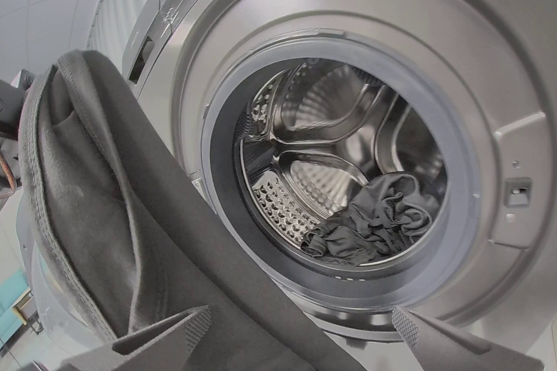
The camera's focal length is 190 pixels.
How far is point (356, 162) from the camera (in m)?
0.436
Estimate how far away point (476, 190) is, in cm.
11.2
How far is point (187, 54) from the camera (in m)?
0.173
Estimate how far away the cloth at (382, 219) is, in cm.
31.7
